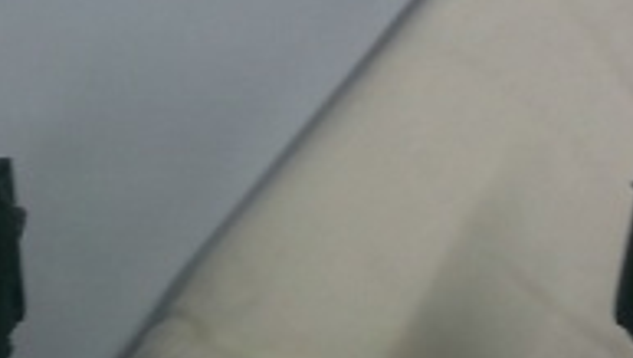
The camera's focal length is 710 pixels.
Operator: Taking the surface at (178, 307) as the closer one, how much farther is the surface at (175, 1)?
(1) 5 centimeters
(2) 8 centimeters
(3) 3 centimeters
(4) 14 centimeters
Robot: (3)
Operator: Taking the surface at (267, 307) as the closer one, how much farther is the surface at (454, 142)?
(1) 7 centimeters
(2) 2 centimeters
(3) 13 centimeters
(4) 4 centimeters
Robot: (2)
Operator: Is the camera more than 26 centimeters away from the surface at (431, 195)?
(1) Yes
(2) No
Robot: (2)
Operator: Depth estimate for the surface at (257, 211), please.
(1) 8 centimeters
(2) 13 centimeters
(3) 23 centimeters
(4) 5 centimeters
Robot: (2)
